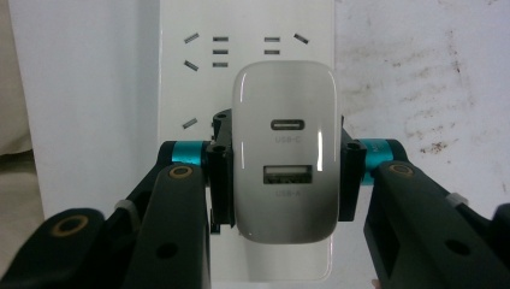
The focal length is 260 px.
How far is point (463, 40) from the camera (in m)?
0.155
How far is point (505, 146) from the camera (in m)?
0.153
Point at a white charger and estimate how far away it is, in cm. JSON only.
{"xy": [285, 125], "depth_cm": 8.5}
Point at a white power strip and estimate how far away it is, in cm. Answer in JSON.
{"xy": [224, 34], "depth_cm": 12.7}
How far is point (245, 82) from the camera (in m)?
0.085
